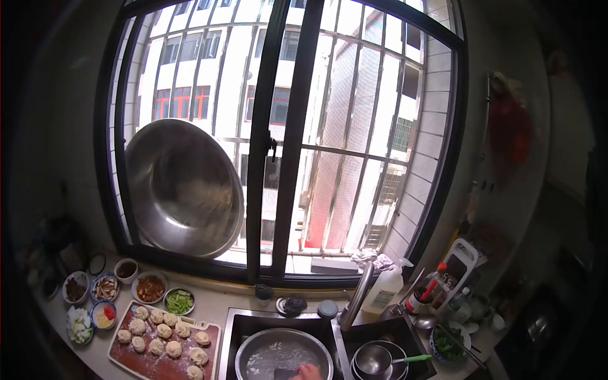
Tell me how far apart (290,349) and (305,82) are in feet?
3.070

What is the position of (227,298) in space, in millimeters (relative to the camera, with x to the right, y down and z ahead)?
(-295, 394, 637)

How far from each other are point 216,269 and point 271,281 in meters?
0.230

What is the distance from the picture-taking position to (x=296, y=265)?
0.863m

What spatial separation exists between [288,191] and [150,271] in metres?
0.700

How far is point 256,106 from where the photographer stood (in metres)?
0.456

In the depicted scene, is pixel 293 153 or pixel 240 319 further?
pixel 240 319

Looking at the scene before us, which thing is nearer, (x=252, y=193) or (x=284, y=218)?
(x=252, y=193)

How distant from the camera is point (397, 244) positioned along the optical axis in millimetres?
928

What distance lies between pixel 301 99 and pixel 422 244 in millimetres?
730

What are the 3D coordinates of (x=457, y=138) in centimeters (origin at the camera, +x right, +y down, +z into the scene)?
(57.7, -21.8, 53.8)

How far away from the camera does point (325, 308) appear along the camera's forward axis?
0.661m

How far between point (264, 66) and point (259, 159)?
258 millimetres

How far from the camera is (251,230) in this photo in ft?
1.942

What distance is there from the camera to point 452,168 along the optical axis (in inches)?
23.05

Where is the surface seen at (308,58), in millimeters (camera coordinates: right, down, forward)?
(14, -397, 457)

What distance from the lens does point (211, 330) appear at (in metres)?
0.471

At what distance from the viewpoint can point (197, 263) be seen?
2.290 ft

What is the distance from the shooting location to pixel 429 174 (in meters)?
0.728

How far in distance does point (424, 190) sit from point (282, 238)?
0.649 metres

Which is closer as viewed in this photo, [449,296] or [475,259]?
[475,259]
